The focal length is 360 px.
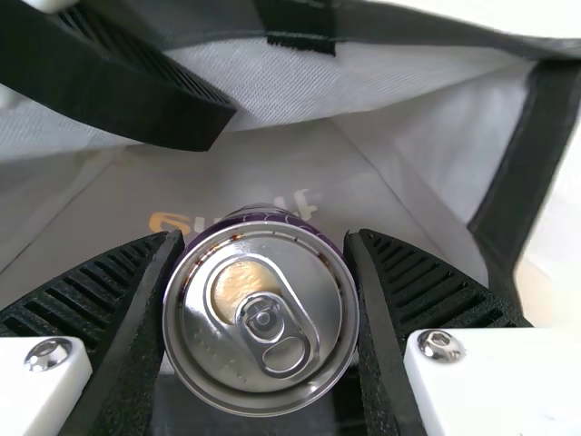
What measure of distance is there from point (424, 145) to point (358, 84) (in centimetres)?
5.7

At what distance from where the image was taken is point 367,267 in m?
0.098

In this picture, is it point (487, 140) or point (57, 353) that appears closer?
point (57, 353)

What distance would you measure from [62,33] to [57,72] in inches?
0.41

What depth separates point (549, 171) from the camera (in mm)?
108

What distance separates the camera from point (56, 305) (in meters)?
0.079

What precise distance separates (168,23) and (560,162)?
13.3 centimetres

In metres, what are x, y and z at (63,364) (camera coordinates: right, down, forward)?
(-0.039, 0.025, 0.061)

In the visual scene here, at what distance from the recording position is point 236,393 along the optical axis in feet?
0.320

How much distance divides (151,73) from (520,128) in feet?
0.408

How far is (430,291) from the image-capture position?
8.6 cm

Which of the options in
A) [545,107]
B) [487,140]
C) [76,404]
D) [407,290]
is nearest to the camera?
[76,404]

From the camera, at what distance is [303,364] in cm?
9.7

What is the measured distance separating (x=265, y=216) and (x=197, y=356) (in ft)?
0.141

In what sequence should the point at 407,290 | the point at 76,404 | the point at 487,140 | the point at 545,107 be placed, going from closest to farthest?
the point at 76,404 → the point at 407,290 → the point at 545,107 → the point at 487,140

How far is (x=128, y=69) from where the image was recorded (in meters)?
0.103

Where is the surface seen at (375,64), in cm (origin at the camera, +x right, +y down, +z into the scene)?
(3.3, -6.0, 13.9)

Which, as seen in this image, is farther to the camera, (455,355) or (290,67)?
(290,67)

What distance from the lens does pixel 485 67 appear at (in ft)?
0.433

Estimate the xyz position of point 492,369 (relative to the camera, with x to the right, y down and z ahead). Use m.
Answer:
(0.034, 0.026, 0.060)

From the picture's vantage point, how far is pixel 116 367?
68 millimetres

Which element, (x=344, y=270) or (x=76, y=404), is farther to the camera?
(x=344, y=270)

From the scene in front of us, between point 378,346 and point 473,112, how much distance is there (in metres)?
0.116
